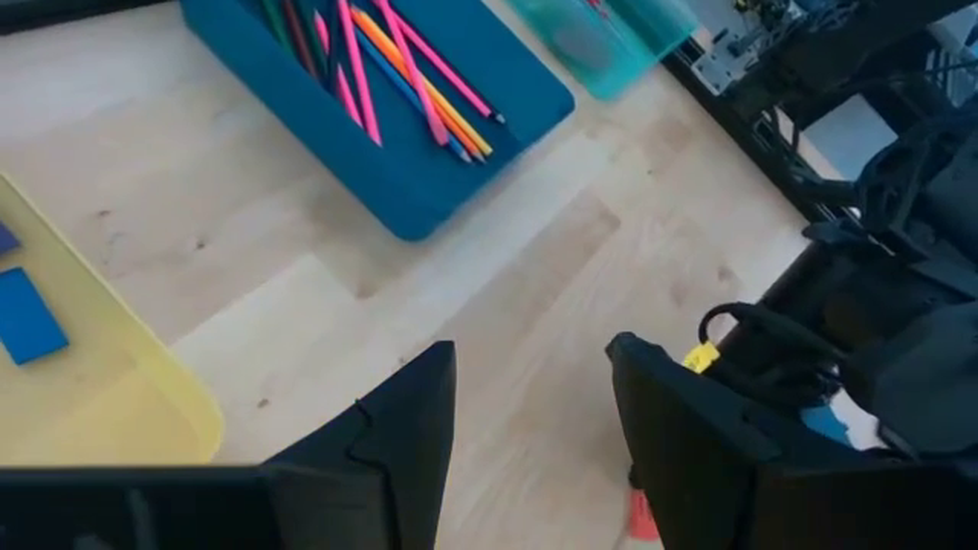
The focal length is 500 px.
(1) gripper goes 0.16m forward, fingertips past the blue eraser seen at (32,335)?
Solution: Yes
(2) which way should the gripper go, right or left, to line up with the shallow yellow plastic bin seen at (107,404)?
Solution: Left
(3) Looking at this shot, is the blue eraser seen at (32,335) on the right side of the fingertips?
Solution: No
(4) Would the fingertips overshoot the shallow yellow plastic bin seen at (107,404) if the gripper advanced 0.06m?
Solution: No
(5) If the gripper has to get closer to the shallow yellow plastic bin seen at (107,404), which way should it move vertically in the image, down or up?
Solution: Down
